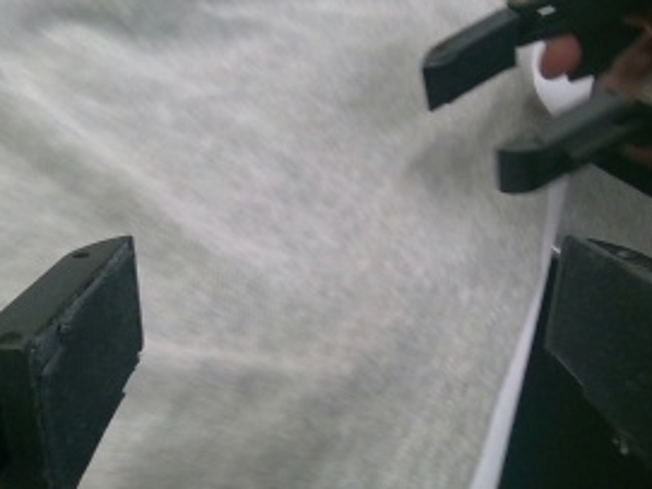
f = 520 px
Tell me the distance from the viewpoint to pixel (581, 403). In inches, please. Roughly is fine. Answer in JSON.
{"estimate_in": 7}
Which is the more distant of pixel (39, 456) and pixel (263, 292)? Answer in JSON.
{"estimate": "pixel (263, 292)"}
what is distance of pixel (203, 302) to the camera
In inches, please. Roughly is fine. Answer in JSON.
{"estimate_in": 6}
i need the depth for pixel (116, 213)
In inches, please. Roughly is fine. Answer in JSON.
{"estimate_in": 7}
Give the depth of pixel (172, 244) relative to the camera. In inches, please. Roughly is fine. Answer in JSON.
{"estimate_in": 6}
